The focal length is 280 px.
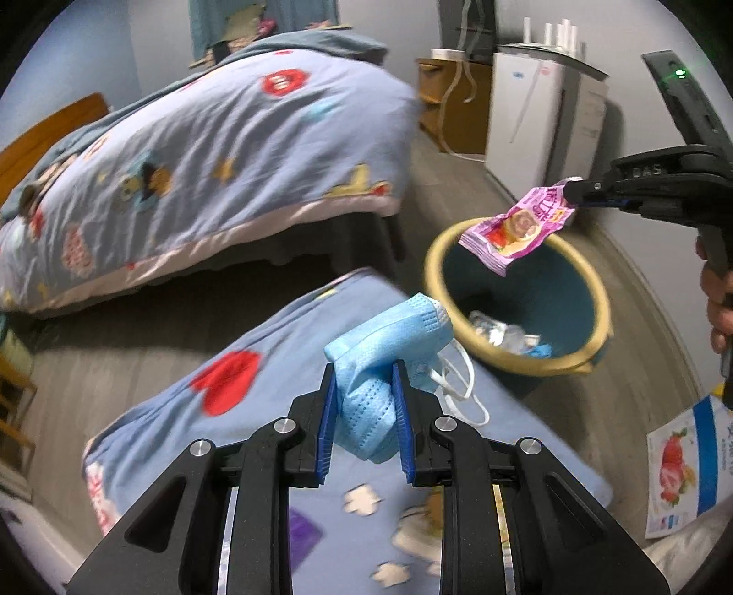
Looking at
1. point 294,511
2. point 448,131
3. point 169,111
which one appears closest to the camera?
point 294,511

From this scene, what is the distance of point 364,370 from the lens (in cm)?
11.6

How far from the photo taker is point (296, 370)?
0.957 feet

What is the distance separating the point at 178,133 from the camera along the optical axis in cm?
34.6

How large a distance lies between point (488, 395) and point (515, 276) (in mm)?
276

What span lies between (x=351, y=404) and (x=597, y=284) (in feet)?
1.262

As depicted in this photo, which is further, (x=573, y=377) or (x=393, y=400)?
(x=573, y=377)

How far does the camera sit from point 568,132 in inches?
21.66

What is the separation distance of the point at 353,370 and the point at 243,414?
21.0 cm

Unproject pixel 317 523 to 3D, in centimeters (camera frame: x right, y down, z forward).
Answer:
(-4.4, 19.7, 19.1)

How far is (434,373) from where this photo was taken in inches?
5.55

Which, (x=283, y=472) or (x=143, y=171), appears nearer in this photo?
(x=283, y=472)

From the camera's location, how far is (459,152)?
1.231m

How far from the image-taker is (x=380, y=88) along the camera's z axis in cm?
31.0

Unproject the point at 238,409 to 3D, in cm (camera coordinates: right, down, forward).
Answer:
(-13.6, 11.4, 26.3)

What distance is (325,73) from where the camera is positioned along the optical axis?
13.04 inches

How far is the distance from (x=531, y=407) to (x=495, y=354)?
32.0 cm

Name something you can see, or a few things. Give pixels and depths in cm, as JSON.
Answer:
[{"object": "bed", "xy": [206, 151], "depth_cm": 36.2}, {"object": "crumpled light-blue face mask", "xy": [383, 362], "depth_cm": 11.9}, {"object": "small wooden cabinet", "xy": [454, 105], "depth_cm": 103.2}, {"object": "pink Swiss-roll snack wrapper", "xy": [518, 227], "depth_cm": 18.8}, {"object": "yellow-rimmed teal trash bin", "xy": [591, 293], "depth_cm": 30.3}]
